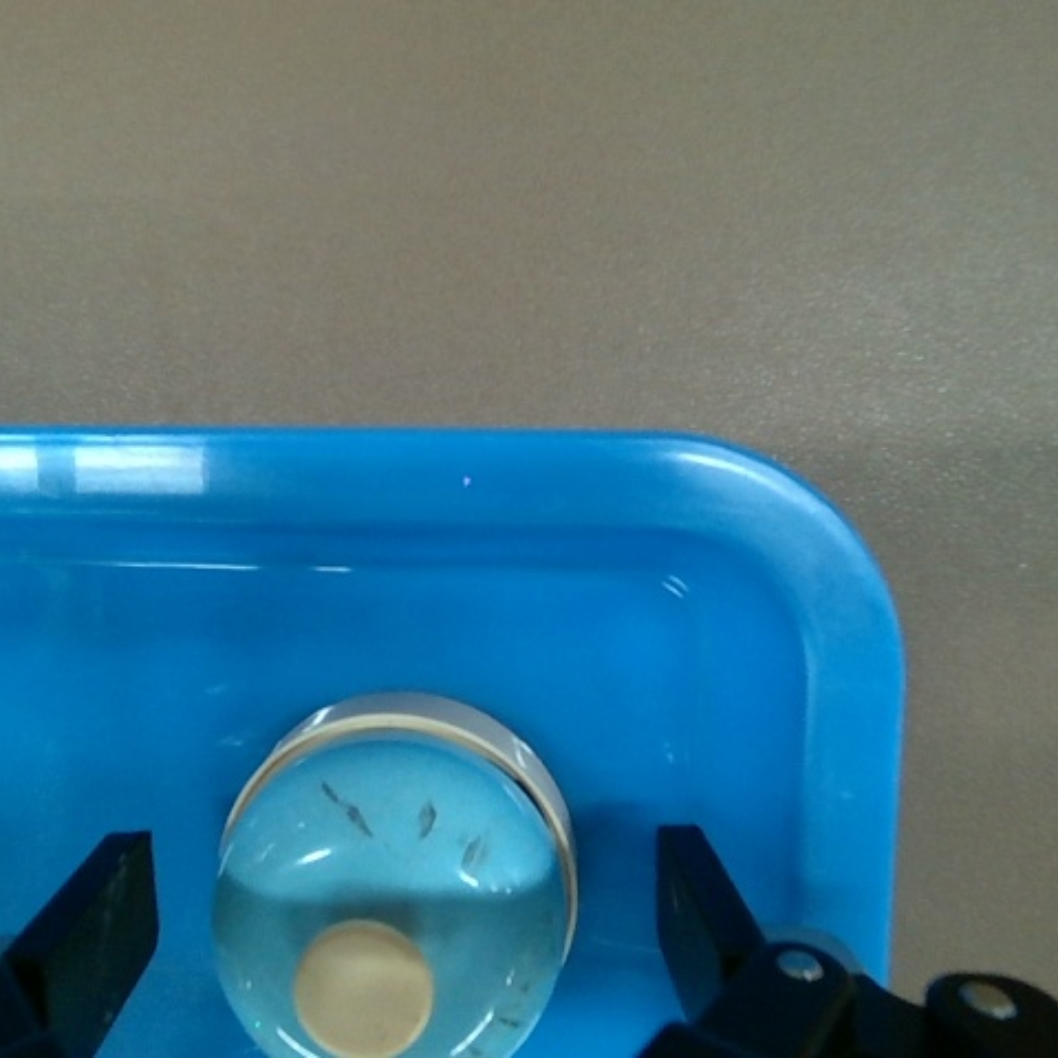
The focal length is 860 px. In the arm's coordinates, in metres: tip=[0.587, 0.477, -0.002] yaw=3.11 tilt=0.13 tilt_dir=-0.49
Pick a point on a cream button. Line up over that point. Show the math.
Cream button: at (364, 990)
Spot straight below the gripper: (405, 843)
Gap right in the image ≈ 0.003 m
Gap up in the image ≈ 0.000 m
Image right, in the arm's axes = (cos(yaw), sin(yaw)) = (cos(3.11), sin(3.11)) = (-1.000, 0.032)
Image up, in the arm's axes = (-sin(yaw), cos(yaw)) = (-0.032, -1.000)
Move = gap right × image right + gap up × image up = 0.003 × (-1.000, 0.032) + 0.000 × (-0.032, -1.000) = (-0.003, 0.000) m
New position = tip + move = (0.587, 0.477) + (-0.003, 0.000) = (0.584, 0.477) m
Distance to move = √((-0.003)² + 0.000²) = 0.003 m
Lined up before the move (within 0.02 m)? 0.003 < 0.02, so yes
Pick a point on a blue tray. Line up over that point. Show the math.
Blue tray: at (31, 644)
Spot straight below the gripper: (405, 843)
Gap right in the image ≈ -0.071 m
Gap up in the image ≈ 0.039 m
Image right, in the arm's axes = (cos(yaw), sin(yaw)) = (cos(3.11), sin(3.11)) = (-1.000, 0.032)
Image up, in the arm's axes = (-sin(yaw), cos(yaw)) = (-0.032, -1.000)
Move = gap right × image right + gap up × image up = -0.071 × (-1.000, 0.032) + 0.039 × (-0.032, -1.000) = (0.070, -0.041) m
New position = tip + move = (0.587, 0.477) + (0.070, -0.041) = (0.657, 0.436) m
Distance to move = √(0.070² + (-0.041)²) = 0.081 m
Lined up before the move (within 0.02 m)? 0.081 ≥ 0.02, so no
